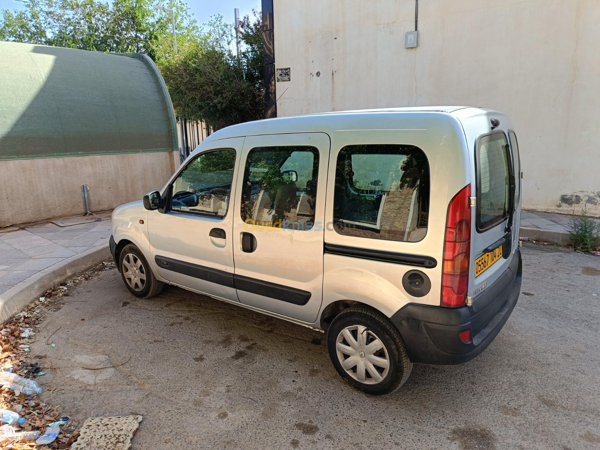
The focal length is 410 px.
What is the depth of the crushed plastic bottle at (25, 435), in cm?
258.0
